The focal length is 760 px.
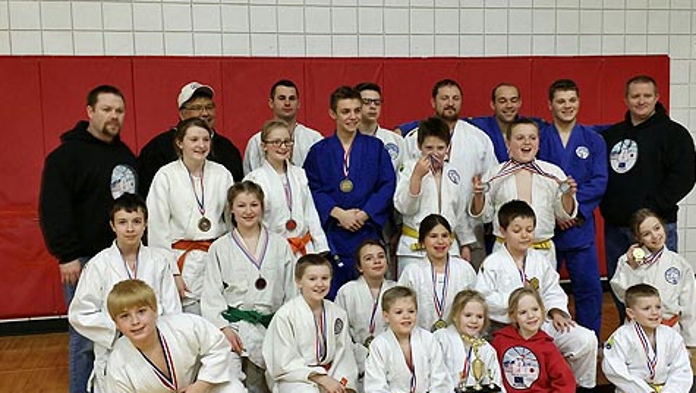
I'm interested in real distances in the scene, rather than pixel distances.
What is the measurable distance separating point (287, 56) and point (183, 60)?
0.85 metres

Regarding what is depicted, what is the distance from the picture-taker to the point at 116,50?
608cm

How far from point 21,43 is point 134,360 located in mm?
3481

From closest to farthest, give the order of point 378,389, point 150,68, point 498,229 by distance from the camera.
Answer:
point 378,389 → point 498,229 → point 150,68

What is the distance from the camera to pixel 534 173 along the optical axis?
14.9ft

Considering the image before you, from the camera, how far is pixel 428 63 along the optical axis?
256 inches

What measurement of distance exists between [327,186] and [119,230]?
4.34 feet

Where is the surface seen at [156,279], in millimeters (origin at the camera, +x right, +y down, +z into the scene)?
(-1000, 432, 3963)

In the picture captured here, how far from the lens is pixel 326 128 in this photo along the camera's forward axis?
251 inches

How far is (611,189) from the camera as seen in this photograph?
4.95m

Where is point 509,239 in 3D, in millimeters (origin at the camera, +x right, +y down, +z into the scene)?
(905, 243, 4220)

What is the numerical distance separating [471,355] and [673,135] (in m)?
2.10

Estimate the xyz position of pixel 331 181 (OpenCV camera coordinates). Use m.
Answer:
(-0.10, -0.09, 4.66)

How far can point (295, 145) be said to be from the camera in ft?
16.8

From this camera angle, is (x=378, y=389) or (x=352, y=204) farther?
(x=352, y=204)

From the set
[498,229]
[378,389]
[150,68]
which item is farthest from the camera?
[150,68]

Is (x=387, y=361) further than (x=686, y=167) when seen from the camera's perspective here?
No

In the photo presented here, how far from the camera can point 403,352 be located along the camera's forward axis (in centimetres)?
382

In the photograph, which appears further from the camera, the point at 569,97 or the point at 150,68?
the point at 150,68

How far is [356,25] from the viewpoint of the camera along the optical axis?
6455mm

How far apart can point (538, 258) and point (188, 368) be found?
2.02 m

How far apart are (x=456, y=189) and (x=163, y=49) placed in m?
2.87

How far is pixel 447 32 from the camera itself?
6.60 metres
